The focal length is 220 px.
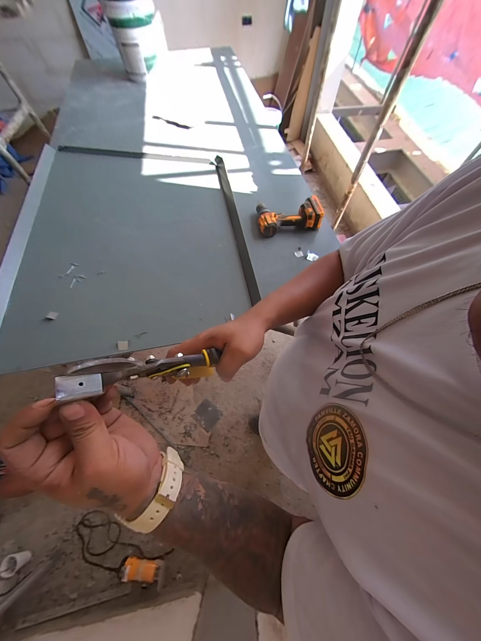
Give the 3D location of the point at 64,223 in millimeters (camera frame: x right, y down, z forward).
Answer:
(-706, -390, 904)

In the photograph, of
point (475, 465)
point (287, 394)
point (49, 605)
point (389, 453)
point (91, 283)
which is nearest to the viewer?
point (475, 465)

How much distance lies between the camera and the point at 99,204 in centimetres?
94.0

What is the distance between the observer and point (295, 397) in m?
0.32

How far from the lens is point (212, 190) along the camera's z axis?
1003mm

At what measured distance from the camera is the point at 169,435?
1.30 meters

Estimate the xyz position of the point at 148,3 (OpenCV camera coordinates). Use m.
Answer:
(-0.492, -1.703, 1.207)

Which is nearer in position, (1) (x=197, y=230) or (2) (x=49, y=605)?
(1) (x=197, y=230)

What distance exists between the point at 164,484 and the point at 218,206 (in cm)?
98.1

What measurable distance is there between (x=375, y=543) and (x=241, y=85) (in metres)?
2.26

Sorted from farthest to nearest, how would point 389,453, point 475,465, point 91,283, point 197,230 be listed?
point 197,230 → point 91,283 → point 389,453 → point 475,465

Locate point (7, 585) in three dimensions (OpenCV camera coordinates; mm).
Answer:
(-995, 1131, 961)

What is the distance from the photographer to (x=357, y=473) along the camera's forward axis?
0.19 m

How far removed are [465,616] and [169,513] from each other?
217 mm

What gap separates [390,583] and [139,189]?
1.23 metres

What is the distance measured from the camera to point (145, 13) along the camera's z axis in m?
1.26

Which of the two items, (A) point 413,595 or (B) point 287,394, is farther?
(B) point 287,394

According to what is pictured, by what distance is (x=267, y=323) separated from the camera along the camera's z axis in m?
0.32

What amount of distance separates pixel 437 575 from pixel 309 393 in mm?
170

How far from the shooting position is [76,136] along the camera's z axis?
4.124 ft

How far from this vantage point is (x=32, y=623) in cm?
95.3

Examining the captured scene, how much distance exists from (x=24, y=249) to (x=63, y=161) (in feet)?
1.71

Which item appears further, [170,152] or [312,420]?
[170,152]
